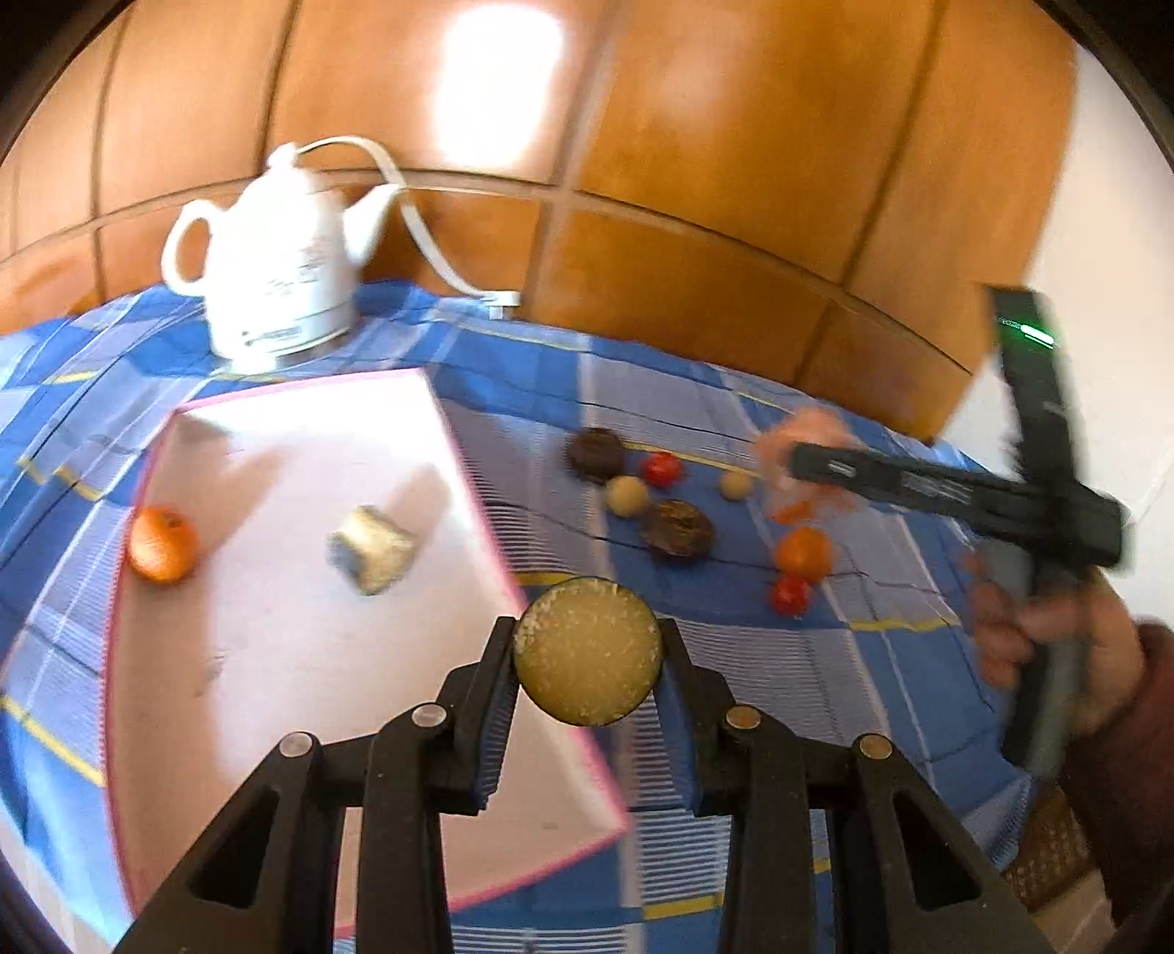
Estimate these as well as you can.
- Give your best guess for how wide the small tan round fruit seen at (588,647) is.
- about 3.5 cm
- Of the small tan round fruit seen at (588,647) and the plastic-wrapped orange seen at (805,555), which is a longer way from the camera?
- the plastic-wrapped orange
- What's the z-distance of the pale pink tray-like board seen at (266,643) from the camera?
- about 15.8 cm
